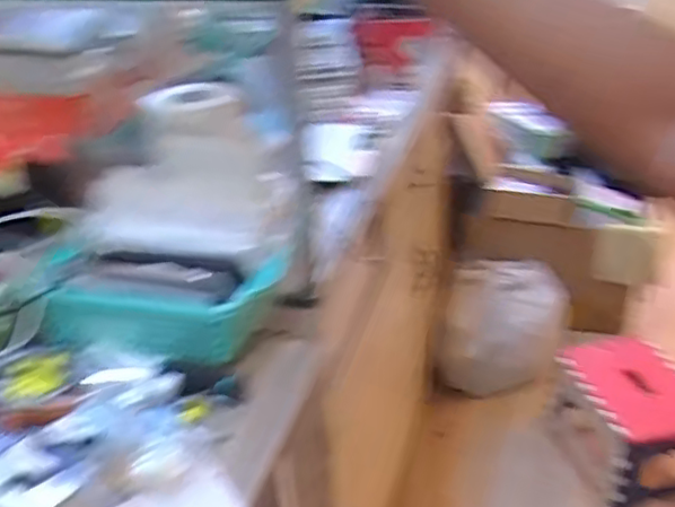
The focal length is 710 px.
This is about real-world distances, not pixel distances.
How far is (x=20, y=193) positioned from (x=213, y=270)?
0.876ft

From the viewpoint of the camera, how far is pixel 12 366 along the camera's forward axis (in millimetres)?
622

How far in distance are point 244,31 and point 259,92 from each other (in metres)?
0.14

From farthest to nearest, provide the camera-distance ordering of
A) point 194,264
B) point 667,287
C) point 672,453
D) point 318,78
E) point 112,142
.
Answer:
1. point 667,287
2. point 672,453
3. point 318,78
4. point 112,142
5. point 194,264

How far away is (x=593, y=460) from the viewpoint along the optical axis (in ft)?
4.73

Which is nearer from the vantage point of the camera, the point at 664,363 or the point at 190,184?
the point at 190,184

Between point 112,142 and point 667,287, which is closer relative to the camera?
point 112,142

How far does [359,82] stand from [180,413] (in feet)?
2.40

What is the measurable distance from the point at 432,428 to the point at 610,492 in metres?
0.41

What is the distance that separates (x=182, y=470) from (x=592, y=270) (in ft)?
4.39

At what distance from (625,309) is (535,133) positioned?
539mm

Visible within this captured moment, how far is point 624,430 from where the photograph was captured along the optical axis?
1273mm

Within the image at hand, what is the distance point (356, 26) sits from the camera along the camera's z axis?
1416 millimetres

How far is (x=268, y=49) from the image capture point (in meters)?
1.13

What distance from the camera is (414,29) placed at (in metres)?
1.33

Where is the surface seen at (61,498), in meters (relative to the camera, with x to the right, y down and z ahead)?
(-0.207, 0.184, 0.534)

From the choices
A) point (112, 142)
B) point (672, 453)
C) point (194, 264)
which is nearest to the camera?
point (194, 264)

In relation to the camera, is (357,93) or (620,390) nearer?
(357,93)

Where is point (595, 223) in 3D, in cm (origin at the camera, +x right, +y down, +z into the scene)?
(60.4, -7.1, 165.0)

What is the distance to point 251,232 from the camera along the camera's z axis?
0.69 meters

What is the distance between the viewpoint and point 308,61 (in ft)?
3.73

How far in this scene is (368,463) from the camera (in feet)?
4.47

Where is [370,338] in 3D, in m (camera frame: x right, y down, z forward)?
(0.065, 0.166, 1.384)
